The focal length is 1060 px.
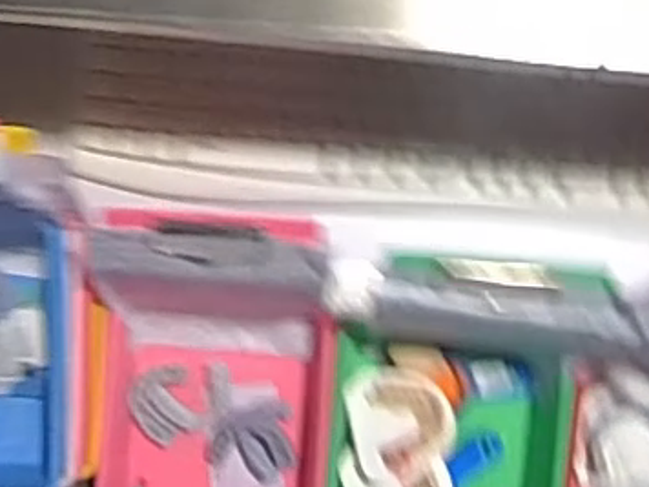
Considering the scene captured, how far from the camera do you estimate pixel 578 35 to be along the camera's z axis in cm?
54.7

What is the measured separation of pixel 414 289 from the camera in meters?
0.59

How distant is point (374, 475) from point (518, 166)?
9.12 inches

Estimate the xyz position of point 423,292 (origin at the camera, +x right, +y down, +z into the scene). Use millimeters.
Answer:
(54, 28, 591)

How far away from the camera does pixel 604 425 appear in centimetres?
73.4

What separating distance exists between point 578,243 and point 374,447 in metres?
0.21

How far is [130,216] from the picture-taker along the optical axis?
0.58 m

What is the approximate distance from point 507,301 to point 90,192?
31.6cm

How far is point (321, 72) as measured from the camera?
735 millimetres

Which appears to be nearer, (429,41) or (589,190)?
(429,41)

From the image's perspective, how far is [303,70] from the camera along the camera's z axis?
735mm

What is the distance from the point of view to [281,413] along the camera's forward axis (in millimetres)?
743

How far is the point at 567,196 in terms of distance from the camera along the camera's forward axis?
748 mm

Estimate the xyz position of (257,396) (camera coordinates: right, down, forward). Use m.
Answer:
(-0.048, 0.109, 0.742)

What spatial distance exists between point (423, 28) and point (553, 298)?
16.0 cm

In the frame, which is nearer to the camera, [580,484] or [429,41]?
[429,41]

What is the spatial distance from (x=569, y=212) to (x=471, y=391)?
5.53 inches

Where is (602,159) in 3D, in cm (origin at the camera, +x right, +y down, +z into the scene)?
(18.5, -5.5, 74.3)

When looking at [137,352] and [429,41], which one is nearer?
[429,41]

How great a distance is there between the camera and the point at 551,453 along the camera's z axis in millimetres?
712

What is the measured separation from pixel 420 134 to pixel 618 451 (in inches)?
10.02
